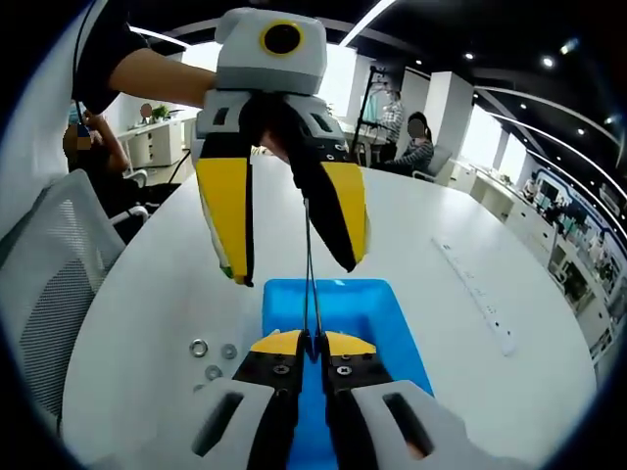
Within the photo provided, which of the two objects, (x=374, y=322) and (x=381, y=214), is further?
(x=381, y=214)

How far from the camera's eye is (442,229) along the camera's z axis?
1.432ft

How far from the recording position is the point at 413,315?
0.744 ft

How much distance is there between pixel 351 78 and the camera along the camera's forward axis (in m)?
3.208

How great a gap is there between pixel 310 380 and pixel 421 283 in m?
0.216

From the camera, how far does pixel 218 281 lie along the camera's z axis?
8.93 inches

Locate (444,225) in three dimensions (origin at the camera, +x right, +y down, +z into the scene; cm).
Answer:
(33.3, -3.5, 45.7)

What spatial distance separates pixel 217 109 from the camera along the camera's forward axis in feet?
0.298

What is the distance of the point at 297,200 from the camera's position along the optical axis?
1.396 feet

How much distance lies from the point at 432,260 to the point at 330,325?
23.6 centimetres

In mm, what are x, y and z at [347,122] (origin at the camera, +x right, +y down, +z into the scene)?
(670, -2378, 3723)

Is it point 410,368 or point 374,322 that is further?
point 374,322

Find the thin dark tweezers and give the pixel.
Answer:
(309, 264)

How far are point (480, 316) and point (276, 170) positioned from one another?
0.589m

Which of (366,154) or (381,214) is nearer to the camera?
(381,214)

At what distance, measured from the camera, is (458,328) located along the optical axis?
0.211 metres

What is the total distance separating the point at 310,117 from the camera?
11.1cm

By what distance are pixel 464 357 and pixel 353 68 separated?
465.6cm
